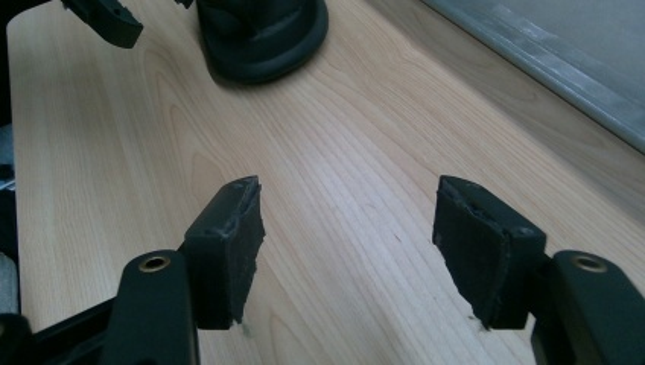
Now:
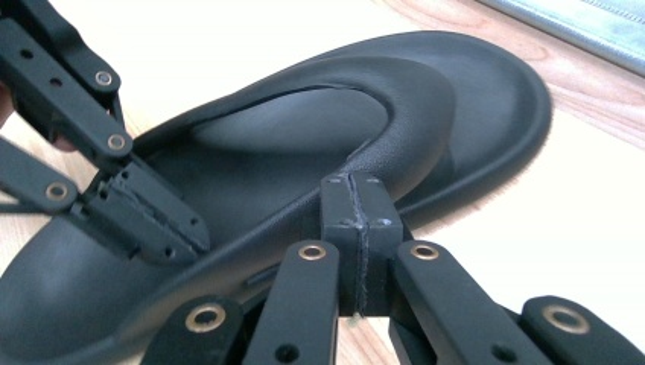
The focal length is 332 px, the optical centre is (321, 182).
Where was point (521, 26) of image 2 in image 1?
[519, 73]
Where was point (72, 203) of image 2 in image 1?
moved
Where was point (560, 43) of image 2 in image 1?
[547, 91]
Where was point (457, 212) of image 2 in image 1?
hidden
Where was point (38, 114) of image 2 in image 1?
moved
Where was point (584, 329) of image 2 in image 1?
on the gripper
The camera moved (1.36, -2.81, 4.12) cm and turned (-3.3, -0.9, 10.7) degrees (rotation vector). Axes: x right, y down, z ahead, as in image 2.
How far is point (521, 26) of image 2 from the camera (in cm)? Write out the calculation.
Match in image 1: (519, 73)
Lens distortion: small
Without the rotation = (519, 73) rotated by (3.3, 0.9, -10.7) degrees = (505, 13)
Shift in x = 505 - 521 = -16 px
Pixels from centre = 505 - 321 = 184 px
Depth = (focal length · move right - pixels from centre · move ahead) / shift = (332 · 1.36 - 184 · 4.12) / (-16) = (451.52 - 758.08) / (-16) = -306.56 / (-16) = 19.2 cm
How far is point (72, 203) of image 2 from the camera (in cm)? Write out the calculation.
Match in image 1: it moved, so can't triangulate
Estimated depth ≈ 10.2 cm
